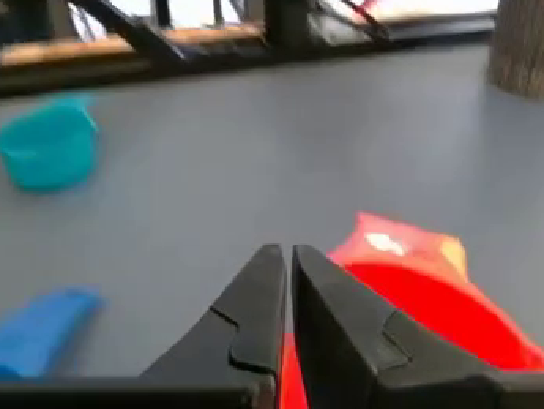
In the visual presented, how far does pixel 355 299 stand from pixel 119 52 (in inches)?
21.31

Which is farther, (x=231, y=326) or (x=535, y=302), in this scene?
(x=535, y=302)

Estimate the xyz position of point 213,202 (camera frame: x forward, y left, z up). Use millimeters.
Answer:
(354, 40, 1)

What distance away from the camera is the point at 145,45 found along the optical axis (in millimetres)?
523

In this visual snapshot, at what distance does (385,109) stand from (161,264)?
0.251 meters

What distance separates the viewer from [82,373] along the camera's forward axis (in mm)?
244

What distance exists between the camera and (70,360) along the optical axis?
0.250m

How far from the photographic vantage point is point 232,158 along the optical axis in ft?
1.317

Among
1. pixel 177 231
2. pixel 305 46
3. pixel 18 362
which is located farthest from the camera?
pixel 305 46

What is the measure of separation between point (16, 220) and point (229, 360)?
1.091ft

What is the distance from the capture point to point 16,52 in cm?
58.7

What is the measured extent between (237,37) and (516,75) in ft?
0.938

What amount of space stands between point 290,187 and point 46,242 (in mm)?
166

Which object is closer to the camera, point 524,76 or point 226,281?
point 226,281

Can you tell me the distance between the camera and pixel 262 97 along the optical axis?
489 mm

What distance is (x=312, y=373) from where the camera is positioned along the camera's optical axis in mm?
86

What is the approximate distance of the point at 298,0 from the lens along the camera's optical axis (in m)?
0.533

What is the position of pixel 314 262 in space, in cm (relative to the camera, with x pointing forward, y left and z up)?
(9.6, -0.8, -1.1)

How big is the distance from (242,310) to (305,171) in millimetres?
309

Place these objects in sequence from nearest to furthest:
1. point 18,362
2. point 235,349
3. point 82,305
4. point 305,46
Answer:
point 235,349, point 18,362, point 82,305, point 305,46

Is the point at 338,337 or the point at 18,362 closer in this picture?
the point at 338,337

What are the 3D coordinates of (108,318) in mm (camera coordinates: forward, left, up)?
(272, 87, -60)

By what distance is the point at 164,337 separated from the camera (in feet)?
0.856
